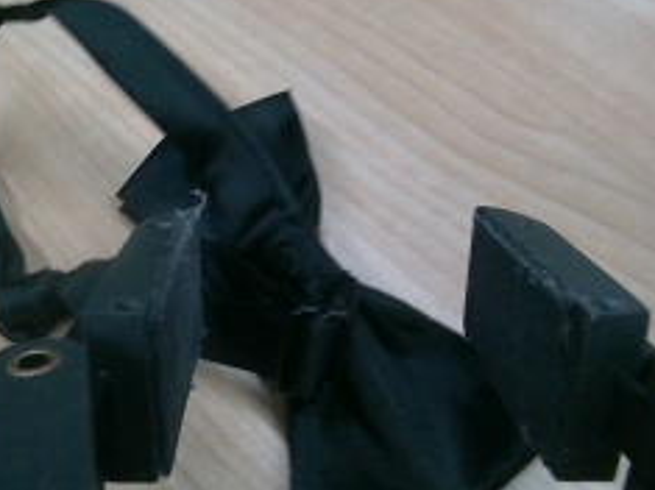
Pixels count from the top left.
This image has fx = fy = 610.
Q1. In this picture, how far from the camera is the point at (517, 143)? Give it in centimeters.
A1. 15.2cm

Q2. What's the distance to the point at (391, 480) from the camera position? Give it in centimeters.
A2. 10.0cm

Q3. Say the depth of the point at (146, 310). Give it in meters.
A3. 0.068m

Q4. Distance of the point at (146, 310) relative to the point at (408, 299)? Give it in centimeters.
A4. 7.1cm

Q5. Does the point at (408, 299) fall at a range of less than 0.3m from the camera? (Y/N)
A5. Y

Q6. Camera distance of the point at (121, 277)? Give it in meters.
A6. 0.076m

